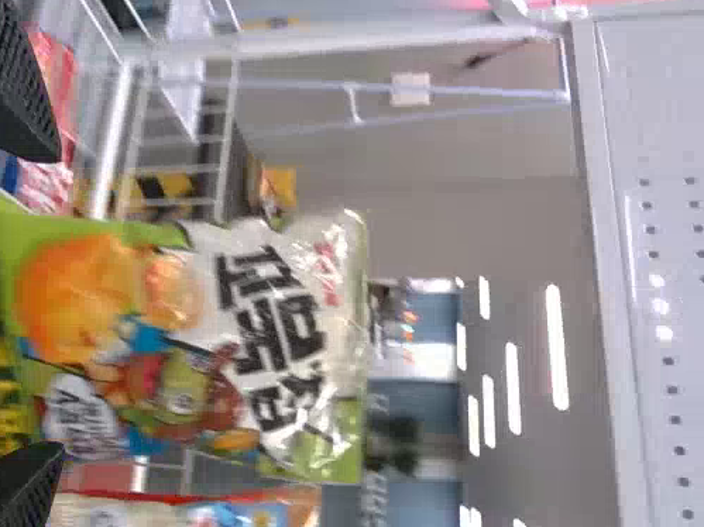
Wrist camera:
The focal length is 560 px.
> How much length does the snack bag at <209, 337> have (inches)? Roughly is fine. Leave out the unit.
8
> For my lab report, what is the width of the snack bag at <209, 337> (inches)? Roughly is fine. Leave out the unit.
5
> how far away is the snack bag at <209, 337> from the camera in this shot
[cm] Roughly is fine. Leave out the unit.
30
